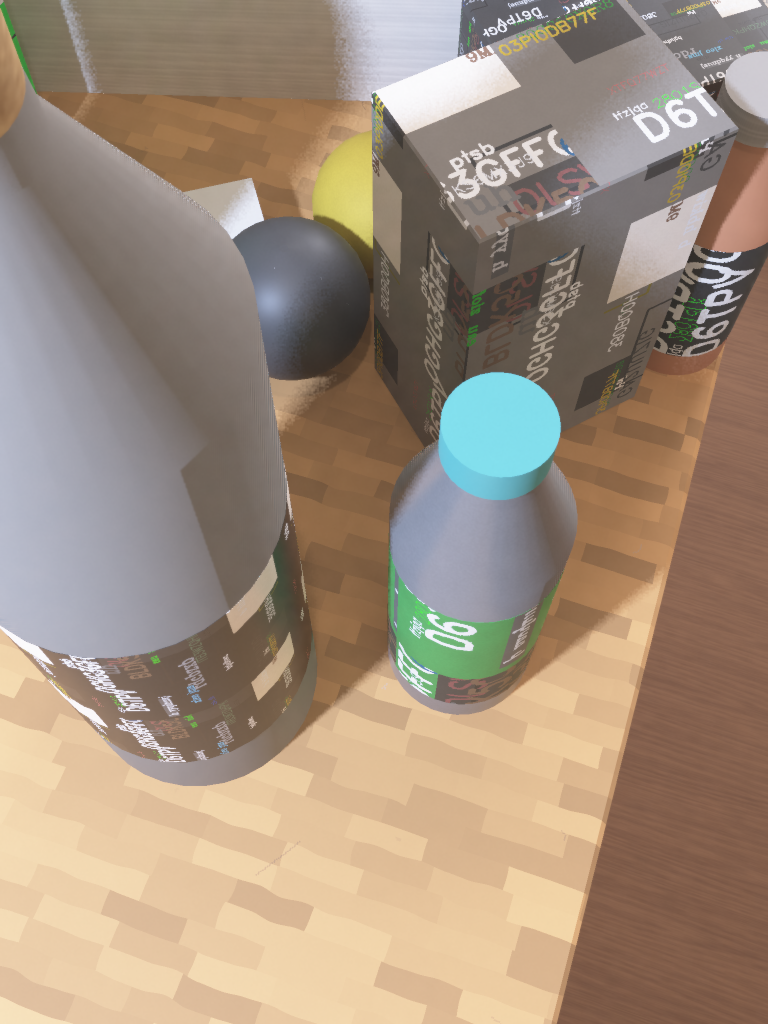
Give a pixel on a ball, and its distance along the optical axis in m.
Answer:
(305,294), 0.441 m

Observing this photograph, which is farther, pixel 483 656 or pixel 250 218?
pixel 250 218

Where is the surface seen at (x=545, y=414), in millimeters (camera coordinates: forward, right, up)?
(286, 41, 24)

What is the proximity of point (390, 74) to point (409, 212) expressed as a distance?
0.21 meters

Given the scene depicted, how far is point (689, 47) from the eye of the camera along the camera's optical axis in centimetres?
46.1

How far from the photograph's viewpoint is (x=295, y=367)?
0.46 meters

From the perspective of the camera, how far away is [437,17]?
516 millimetres

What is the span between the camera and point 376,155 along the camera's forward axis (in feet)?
1.23

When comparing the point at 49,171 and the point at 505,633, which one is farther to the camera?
the point at 505,633

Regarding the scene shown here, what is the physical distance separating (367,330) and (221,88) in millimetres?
155

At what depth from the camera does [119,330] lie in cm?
19.7

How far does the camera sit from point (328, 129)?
0.56m

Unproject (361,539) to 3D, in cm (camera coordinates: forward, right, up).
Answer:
(46.4, -0.9, -1.1)

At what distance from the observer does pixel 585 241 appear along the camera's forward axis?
358 millimetres

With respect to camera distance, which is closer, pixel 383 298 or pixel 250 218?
pixel 383 298

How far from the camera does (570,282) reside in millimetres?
376

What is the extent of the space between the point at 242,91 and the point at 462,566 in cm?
34.3

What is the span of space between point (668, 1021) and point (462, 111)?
3.512ft

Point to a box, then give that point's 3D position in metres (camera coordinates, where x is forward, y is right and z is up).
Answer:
(538, 212), at (0.332, 0.045, 0.087)
